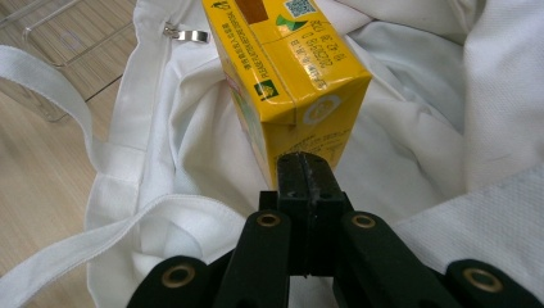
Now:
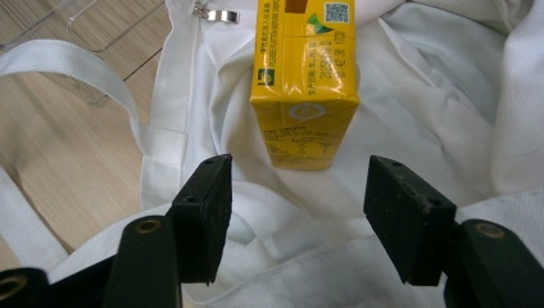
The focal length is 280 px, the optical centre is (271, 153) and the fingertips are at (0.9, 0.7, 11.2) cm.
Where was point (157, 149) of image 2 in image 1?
[113, 166]
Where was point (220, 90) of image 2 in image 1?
[181, 103]
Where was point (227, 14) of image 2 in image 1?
[198, 34]
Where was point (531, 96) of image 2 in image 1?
[496, 96]
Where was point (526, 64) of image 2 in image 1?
[487, 64]
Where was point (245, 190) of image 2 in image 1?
[196, 204]
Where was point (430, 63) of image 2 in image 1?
[401, 81]
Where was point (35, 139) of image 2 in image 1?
out of view
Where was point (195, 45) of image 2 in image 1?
[164, 63]
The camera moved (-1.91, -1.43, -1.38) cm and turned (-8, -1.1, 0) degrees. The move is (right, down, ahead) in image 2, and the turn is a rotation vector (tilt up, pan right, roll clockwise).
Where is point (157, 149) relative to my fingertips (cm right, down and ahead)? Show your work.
Match in image 1: (113, 166)
Lens distortion: small
With the camera's turn undone = (113, 166) rotated by (8, 1.1, 0) degrees = (120, 127)
Parallax in x = 120 − 157 = -37 px
Pixels from centre = 120 − 271 = -151 px
Depth = (focal length × move right − pixels from centre × move ahead) / parallax = (280 × (-1.91) − (-151) × (-1.38)) / (-37) = (-534.8 − 208.38) / (-37) = -743.18 / (-37) = 20.1 cm
Right of the camera = (x − centre x) × depth / focal length = (157 − 271) × 20.1 / 280 = -8.2 cm
Down from the camera = (y − centre y) × depth / focal length = (149 − 153) × 20.1 / 280 = -0.3 cm
Offset = (right, down, depth) − fingertips = (-8.2, -0.3, 20.1) − (0.9, 0.7, 11.2) = (-9.1, -1.0, 8.9) cm
If I closed now, would that point be between the fingertips? no
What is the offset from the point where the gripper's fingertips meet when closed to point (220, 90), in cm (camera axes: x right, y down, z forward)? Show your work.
Match in image 1: (181, 103)
Lens distortion: small
With the camera's turn undone = (181, 103) rotated by (8, 1.1, 0) degrees = (184, 62)
Parallax in x = 184 − 220 = -36 px
Pixels from centre = 184 − 271 = -87 px
Depth = (focal length × move right − pixels from centre × move ahead) / parallax = (280 × (-1.91) − (-87) × (-1.38)) / (-36) = (-534.8 − 120.06) / (-36) = -654.86 / (-36) = 18.2 cm
Right of the camera = (x − centre x) × depth / focal length = (220 − 271) × 18.2 / 280 = -3.3 cm
Down from the camera = (y − centre y) × depth / focal length = (90 − 153) × 18.2 / 280 = -4.1 cm
Offset = (right, down, depth) − fingertips = (-3.3, -4.1, 18.2) − (0.9, 0.7, 11.2) = (-4.2, -4.8, 7.0) cm
If I closed now, would that point be between the fingertips? no
